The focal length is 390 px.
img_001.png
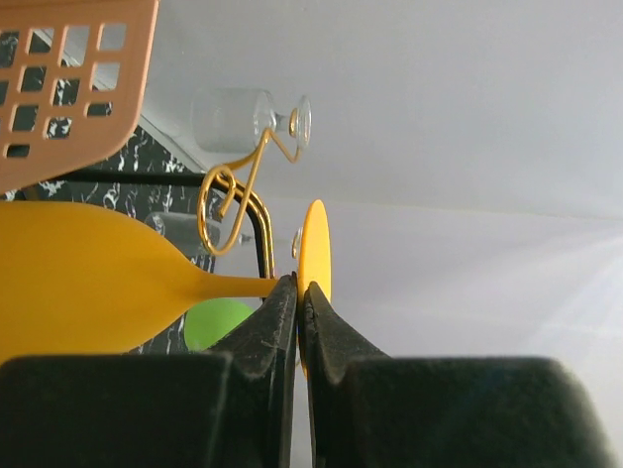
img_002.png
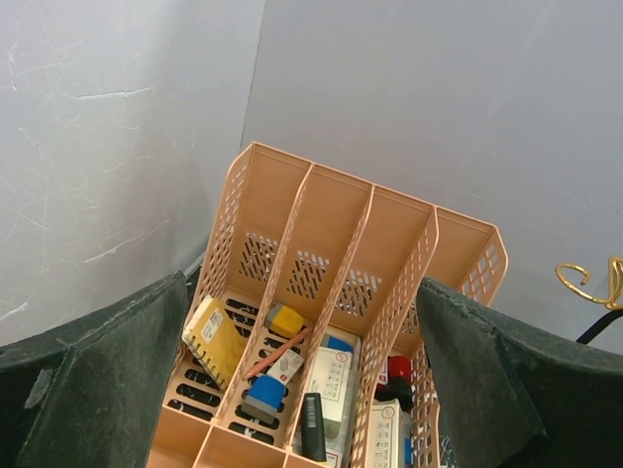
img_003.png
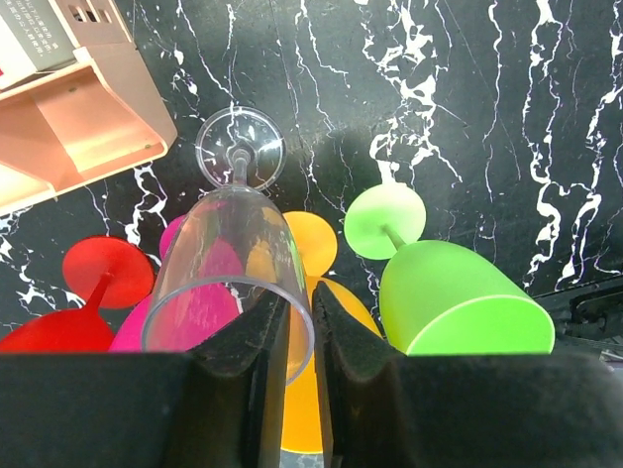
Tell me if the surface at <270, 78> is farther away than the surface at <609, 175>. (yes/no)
no

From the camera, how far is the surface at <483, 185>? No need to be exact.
35 centimeters

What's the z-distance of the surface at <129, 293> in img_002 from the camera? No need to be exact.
55 centimeters

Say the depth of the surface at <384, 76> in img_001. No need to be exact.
52 centimeters

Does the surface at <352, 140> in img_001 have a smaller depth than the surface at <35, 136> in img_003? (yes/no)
no

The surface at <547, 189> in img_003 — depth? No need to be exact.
36 centimeters

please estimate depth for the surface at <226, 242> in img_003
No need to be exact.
12 centimeters

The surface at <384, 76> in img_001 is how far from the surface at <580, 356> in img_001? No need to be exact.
67 centimeters

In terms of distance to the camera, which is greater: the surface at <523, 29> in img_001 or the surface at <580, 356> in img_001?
the surface at <580, 356> in img_001

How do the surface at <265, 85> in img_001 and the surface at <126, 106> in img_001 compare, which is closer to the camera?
the surface at <126, 106> in img_001

